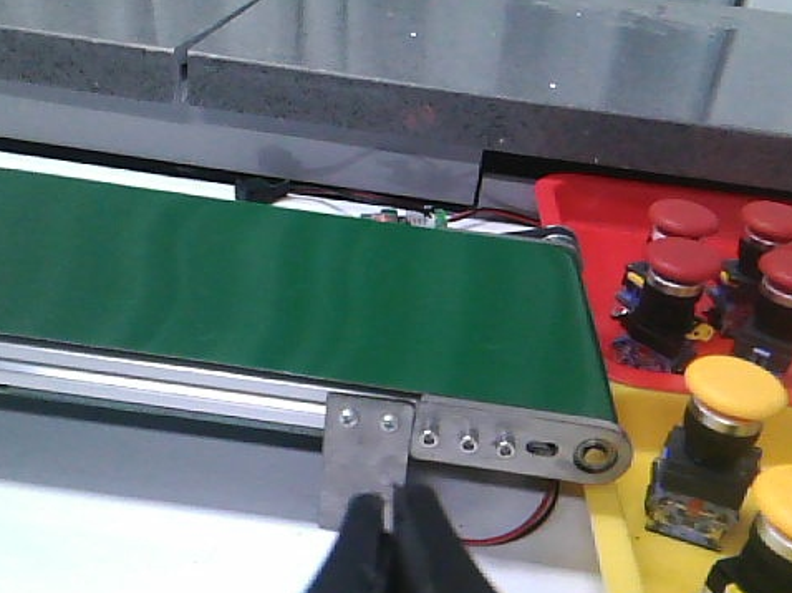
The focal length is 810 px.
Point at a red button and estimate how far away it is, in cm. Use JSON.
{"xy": [681, 260], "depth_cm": 40.0}
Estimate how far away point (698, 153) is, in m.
0.569
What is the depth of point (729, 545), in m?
0.347
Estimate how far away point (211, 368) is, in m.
0.305
